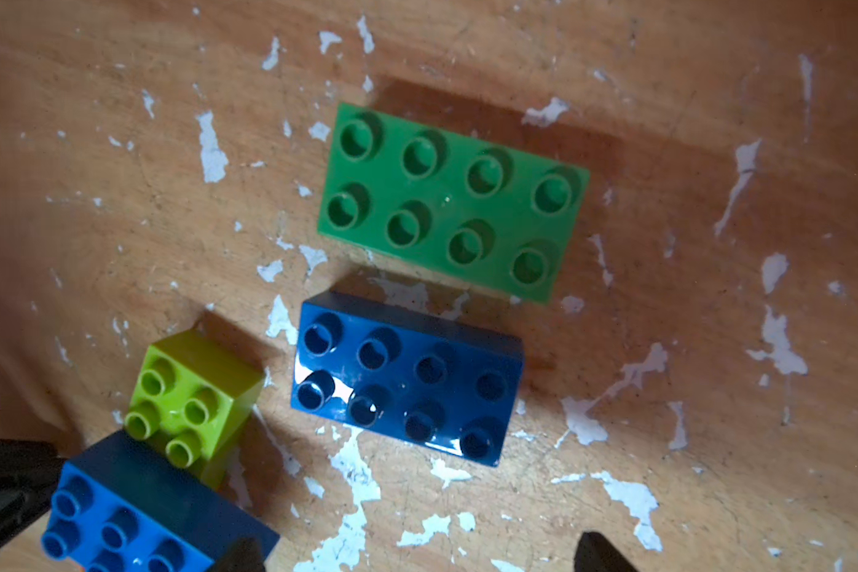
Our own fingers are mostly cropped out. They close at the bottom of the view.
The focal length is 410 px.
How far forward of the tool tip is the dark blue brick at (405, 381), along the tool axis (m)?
0.033 m
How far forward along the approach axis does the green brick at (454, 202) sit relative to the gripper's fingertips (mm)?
42 mm
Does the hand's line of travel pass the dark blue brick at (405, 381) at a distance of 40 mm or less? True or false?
true
